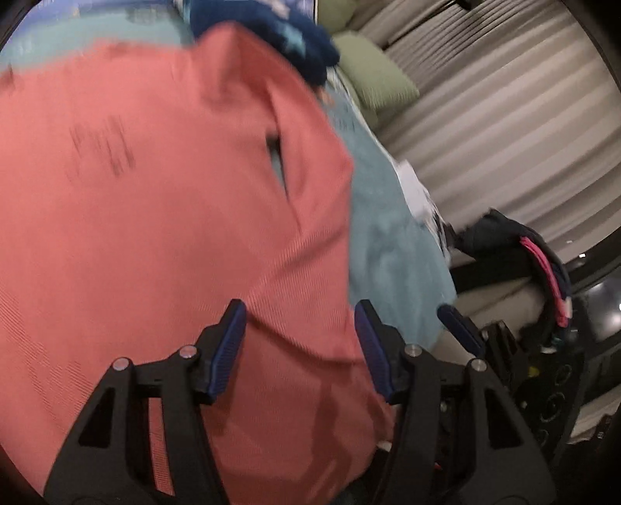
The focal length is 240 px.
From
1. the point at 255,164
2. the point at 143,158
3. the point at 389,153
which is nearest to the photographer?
the point at 143,158

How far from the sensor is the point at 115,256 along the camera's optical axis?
99 mm

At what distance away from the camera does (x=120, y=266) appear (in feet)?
0.327

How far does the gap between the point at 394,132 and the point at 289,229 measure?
1.263 metres

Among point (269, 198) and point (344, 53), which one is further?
point (344, 53)

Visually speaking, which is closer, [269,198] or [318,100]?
[269,198]

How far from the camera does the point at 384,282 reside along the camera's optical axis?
229 millimetres

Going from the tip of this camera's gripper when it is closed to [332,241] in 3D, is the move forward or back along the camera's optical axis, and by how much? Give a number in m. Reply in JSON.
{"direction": "forward", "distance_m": 0.045}

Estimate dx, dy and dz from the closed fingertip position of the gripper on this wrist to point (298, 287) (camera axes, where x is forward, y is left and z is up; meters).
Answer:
(0.021, 0.001, 0.007)

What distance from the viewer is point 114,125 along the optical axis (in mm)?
115

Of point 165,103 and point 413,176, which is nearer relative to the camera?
point 165,103

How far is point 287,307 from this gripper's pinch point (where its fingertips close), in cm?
1.6

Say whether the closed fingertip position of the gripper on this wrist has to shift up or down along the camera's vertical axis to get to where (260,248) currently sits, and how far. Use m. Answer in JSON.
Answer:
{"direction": "up", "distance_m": 0.032}

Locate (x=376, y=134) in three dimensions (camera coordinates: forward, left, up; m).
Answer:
(1.229, -0.438, 0.634)

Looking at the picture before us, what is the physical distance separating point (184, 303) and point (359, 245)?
164 mm

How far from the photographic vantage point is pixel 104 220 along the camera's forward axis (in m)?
0.100

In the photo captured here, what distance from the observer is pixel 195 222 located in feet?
0.439

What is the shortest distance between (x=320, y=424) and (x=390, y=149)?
1348mm

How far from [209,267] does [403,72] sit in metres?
1.275

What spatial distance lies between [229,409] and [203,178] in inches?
5.64

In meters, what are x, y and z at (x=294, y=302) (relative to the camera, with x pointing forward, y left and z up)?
(0.147, 0.004, -0.036)

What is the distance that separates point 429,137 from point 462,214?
43.2 cm

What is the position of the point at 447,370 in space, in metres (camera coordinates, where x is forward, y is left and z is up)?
(0.066, -0.053, -0.046)

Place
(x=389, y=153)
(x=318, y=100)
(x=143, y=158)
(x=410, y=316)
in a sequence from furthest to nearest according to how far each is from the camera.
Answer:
(x=389, y=153) → (x=318, y=100) → (x=410, y=316) → (x=143, y=158)

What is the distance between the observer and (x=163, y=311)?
0.350ft

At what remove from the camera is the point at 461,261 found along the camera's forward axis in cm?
66.7

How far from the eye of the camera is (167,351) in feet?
0.327
